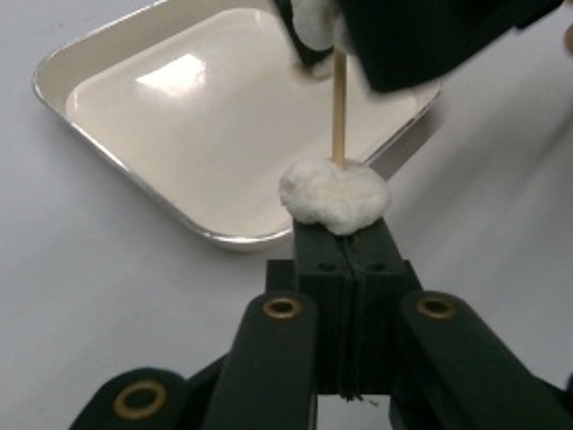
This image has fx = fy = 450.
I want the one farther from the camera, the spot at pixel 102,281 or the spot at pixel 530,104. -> spot at pixel 530,104
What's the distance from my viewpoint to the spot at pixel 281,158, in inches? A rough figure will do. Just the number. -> 8
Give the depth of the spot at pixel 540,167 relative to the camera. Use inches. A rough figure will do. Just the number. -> 8
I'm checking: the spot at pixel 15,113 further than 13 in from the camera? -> No
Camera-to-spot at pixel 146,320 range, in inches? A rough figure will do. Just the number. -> 6
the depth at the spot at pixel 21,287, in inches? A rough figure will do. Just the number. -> 6
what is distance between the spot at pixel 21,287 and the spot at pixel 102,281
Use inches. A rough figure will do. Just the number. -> 1
